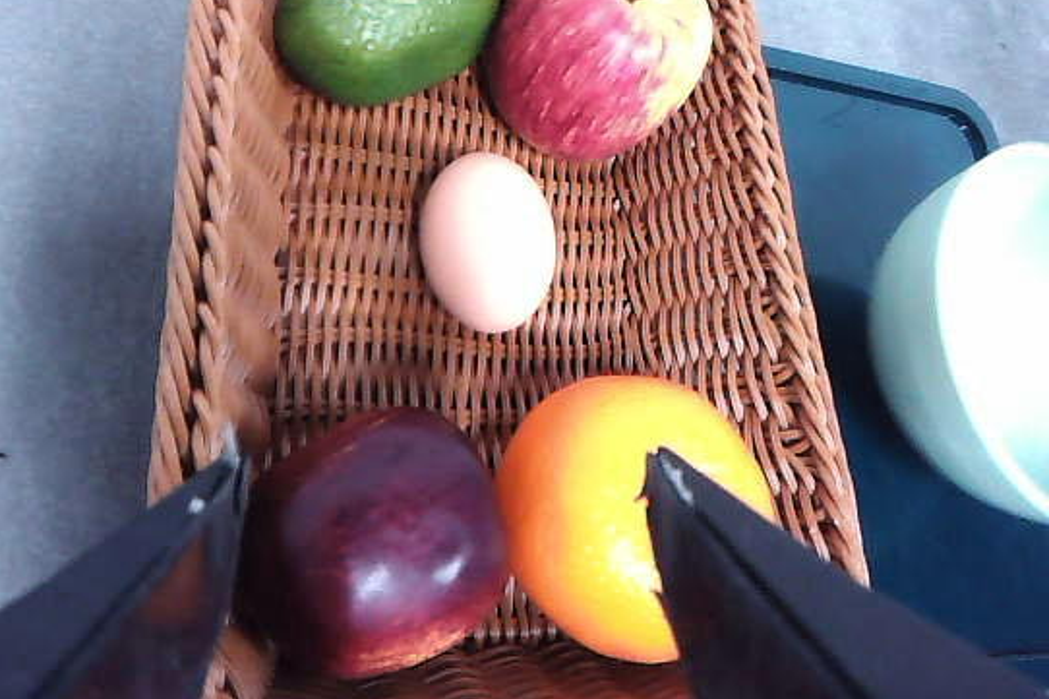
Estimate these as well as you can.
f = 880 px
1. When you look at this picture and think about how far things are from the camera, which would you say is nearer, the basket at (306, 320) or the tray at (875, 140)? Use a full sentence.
Between the basket at (306, 320) and the tray at (875, 140), the one closer to the camera is the basket.
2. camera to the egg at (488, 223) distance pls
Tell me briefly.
The egg at (488, 223) sits 27 cm from the camera.
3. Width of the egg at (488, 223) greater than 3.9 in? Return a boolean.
false
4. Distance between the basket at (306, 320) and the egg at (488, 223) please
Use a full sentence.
The egg at (488, 223) lies at a distance from the basket at (306, 320) of about 6 cm.
